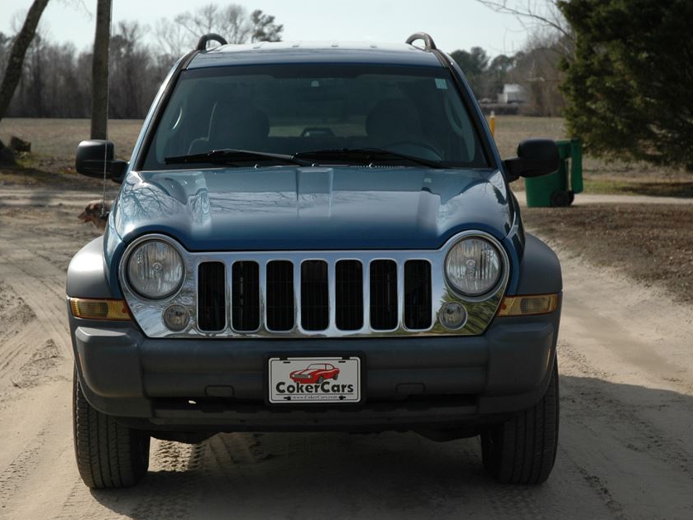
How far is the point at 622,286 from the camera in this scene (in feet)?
35.0

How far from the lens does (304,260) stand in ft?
13.9

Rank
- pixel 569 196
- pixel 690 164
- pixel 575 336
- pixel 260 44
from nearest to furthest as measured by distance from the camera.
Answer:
1. pixel 260 44
2. pixel 575 336
3. pixel 569 196
4. pixel 690 164

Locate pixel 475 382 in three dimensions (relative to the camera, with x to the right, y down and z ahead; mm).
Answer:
(508, 480, 4260)

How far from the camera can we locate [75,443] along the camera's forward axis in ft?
15.4

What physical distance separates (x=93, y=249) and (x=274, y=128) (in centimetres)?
126

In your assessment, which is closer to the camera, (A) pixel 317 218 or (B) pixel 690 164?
(A) pixel 317 218

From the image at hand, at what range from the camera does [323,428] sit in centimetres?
432

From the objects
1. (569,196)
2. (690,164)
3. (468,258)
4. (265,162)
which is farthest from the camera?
(690,164)

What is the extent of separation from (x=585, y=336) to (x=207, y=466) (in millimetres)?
4164

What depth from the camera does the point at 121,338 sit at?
167 inches

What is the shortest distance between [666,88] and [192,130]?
17.6 meters

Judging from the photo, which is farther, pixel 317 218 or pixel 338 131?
pixel 338 131

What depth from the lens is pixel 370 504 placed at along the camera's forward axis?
4583 millimetres

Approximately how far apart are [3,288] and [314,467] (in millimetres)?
6202

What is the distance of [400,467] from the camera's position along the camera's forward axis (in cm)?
514

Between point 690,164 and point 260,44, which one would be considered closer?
point 260,44

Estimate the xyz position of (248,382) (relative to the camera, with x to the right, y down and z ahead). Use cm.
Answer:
(-38, 47, 418)

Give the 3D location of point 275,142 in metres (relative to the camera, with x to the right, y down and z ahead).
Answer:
(-0.36, -0.59, 5.45)

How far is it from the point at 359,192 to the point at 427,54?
5.58ft

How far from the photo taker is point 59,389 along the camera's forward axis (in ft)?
22.0

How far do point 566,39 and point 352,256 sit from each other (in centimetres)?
2865

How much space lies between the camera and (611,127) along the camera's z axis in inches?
878
